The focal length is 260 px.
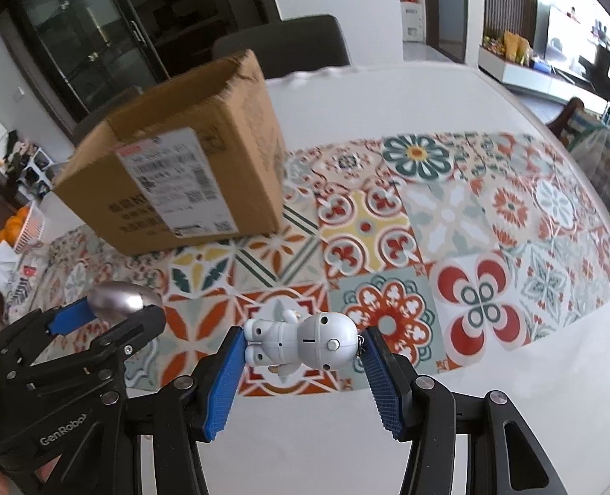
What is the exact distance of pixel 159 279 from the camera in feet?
0.911

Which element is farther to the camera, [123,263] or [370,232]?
[123,263]

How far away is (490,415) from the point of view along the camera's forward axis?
4.9cm

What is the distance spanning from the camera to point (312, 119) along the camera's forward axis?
0.377m

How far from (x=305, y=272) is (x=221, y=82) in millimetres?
238

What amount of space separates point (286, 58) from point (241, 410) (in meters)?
0.770

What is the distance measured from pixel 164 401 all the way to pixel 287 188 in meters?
0.274

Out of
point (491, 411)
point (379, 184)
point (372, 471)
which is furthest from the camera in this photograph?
point (379, 184)

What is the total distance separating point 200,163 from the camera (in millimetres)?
187

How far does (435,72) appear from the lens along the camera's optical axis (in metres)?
0.426

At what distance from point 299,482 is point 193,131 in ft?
0.923

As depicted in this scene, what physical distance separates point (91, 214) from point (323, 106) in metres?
0.373

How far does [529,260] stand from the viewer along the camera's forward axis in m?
0.201

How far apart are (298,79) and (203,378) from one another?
56.9 centimetres

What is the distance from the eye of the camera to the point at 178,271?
27.7cm

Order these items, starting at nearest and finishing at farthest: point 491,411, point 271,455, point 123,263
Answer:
point 491,411, point 271,455, point 123,263

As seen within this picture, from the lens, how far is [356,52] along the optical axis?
1.094m

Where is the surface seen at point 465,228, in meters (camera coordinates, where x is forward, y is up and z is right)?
(0.235, 0.022, 0.165)

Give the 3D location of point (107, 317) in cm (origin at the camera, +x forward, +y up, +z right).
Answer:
(13.0, -4.3, -12.7)

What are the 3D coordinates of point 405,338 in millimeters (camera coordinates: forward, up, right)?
(196, -74, 83)

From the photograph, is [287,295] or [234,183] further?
[287,295]

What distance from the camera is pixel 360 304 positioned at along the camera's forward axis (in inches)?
8.64

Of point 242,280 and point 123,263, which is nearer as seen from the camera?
point 242,280
